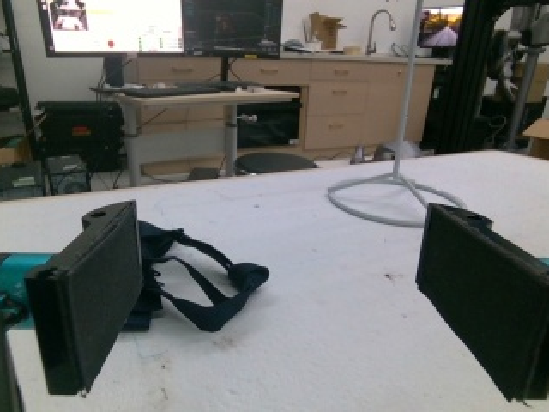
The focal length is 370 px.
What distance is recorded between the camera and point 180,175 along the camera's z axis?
2619mm

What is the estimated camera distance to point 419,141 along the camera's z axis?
3.80 m

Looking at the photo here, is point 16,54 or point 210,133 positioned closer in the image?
point 210,133

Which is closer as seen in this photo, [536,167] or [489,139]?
[536,167]

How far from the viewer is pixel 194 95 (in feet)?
4.98

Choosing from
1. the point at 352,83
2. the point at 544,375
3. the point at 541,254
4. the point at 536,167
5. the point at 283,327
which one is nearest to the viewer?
the point at 544,375

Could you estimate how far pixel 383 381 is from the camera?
173mm

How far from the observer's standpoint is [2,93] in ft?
7.43

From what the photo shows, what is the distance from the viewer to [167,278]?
23.7 cm

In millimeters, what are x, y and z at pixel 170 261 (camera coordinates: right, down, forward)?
(-73, 39, 257)

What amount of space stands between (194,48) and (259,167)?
82.1 cm

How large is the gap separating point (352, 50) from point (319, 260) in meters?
3.66

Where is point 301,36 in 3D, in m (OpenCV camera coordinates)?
(0.229, -1.491, 3.297)

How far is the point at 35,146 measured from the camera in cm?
237.8

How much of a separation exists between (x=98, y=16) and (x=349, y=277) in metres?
1.59

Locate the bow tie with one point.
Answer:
(210, 275)

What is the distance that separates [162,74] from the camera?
2.31 metres

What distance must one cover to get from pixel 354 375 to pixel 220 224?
18.3 centimetres
